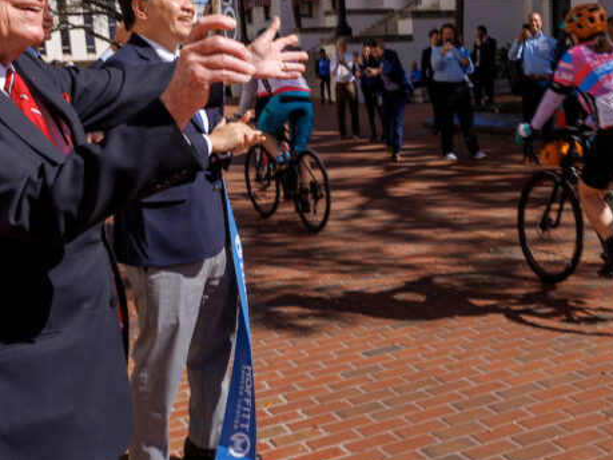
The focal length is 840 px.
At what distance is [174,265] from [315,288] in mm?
3607

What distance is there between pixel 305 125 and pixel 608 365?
4.96 metres

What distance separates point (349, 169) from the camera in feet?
43.8

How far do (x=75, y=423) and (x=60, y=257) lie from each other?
0.35m

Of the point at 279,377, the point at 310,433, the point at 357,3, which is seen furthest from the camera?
the point at 357,3

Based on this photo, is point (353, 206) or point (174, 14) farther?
point (353, 206)

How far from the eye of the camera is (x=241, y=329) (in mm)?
3479

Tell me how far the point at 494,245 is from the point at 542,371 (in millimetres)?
3129

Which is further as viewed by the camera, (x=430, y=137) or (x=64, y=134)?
(x=430, y=137)

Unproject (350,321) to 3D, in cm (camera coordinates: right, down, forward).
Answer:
(31, 65, 603)

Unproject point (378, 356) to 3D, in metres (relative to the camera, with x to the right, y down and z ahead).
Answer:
(0.45, 0.78, 5.28)

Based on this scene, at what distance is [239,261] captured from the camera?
3.56m

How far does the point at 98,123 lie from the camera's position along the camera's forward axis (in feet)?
7.11

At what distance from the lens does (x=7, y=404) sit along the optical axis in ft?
5.39

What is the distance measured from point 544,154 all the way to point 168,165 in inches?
204

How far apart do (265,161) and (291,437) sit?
6.04 m

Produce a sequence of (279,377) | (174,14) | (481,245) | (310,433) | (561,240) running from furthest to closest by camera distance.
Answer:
(481,245), (561,240), (279,377), (310,433), (174,14)

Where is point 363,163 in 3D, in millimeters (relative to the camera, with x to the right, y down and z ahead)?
(931, -1081, 13841)

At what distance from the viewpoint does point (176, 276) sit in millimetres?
3423

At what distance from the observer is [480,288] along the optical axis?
6590 millimetres

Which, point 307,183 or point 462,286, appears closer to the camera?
point 462,286

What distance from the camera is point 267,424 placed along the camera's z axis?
14.3 ft

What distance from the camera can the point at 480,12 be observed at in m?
29.7
